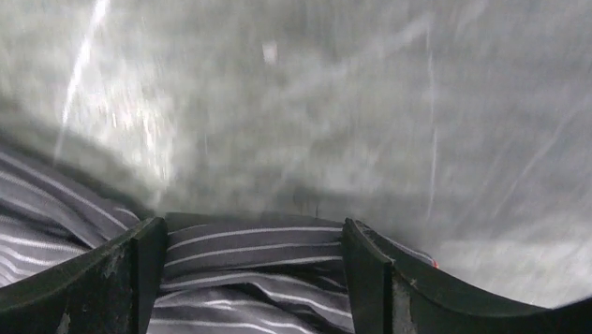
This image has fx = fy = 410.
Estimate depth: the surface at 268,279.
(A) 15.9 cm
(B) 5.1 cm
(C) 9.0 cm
(A)
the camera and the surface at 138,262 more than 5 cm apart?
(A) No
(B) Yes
(B)
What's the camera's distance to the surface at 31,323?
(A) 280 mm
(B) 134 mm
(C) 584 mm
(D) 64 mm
(D)
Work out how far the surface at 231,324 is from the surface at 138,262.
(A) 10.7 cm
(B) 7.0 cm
(B)
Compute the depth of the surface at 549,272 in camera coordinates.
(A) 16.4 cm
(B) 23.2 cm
(A)
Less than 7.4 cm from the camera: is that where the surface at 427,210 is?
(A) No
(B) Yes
(A)
